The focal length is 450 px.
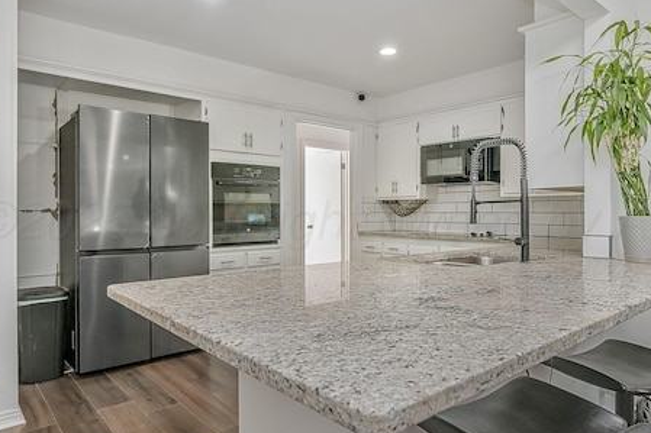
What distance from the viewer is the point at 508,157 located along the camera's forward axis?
156 inches

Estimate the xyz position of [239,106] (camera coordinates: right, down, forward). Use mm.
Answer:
(-764, -992, 4159)

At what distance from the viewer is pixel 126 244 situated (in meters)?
3.31

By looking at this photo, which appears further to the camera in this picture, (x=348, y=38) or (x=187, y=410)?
(x=348, y=38)

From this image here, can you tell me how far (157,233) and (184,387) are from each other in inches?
44.8

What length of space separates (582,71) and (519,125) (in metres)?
1.83

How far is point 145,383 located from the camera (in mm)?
3073

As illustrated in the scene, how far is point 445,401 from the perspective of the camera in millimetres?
544

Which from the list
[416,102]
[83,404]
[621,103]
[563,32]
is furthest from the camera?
[416,102]

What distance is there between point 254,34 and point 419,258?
220 centimetres

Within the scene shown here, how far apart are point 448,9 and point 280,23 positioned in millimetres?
1151

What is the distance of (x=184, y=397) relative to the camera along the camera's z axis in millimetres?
2808

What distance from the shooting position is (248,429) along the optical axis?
1.50m

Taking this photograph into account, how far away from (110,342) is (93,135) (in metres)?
1.45

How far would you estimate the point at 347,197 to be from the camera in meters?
5.35

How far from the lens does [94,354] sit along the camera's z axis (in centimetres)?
322

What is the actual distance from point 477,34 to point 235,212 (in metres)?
2.43

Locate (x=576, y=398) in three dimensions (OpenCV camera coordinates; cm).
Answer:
(62, 45, 109)

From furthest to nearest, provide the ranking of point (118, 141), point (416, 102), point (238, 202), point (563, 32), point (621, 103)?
point (416, 102) > point (238, 202) > point (118, 141) > point (563, 32) > point (621, 103)

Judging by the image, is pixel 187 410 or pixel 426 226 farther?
pixel 426 226

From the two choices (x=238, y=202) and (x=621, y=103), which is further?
(x=238, y=202)

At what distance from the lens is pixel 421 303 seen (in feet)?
3.56

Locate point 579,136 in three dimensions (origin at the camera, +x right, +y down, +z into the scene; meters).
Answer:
(1.29, -0.41, 2.25)
